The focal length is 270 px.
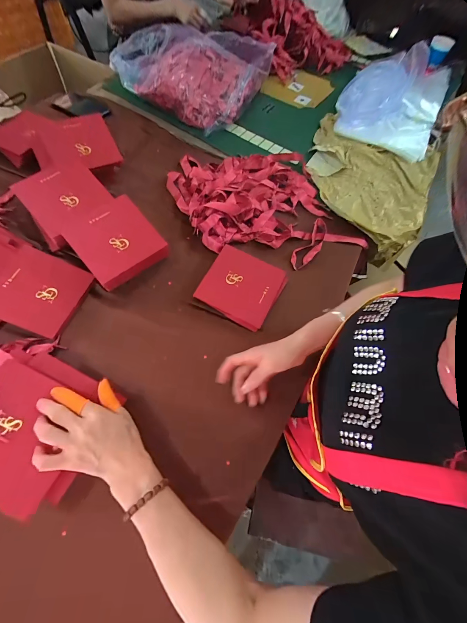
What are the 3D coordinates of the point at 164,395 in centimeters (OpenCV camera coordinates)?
(-11.8, 14.5, 46.2)

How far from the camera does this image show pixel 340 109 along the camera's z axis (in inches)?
32.32

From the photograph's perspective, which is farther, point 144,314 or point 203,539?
point 144,314

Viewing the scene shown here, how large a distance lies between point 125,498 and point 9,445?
158 millimetres

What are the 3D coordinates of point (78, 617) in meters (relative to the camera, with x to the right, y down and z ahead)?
(-0.284, 0.562, 0.489)

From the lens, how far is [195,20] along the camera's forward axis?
102.9 centimetres

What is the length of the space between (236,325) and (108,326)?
0.23 meters

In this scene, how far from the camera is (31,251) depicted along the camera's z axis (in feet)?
1.66

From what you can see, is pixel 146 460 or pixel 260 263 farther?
pixel 260 263

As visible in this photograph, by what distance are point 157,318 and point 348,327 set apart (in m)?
0.32

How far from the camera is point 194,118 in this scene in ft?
2.48

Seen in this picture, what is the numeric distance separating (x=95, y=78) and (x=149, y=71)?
0.55 metres

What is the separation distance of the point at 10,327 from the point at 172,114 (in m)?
0.71

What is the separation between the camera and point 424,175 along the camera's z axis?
0.75 m

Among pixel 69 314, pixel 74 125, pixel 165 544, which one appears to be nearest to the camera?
pixel 165 544

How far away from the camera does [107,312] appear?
48.8 cm

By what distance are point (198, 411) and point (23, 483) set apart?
0.24 meters

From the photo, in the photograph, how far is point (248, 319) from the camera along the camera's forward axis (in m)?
0.50

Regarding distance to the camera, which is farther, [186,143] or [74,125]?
[186,143]

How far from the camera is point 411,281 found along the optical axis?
35.1 cm

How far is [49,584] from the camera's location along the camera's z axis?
20.45 inches

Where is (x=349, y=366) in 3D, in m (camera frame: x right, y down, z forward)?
(0.125, 0.059, 0.289)

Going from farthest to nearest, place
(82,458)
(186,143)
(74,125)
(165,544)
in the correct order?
(186,143) > (74,125) > (82,458) > (165,544)
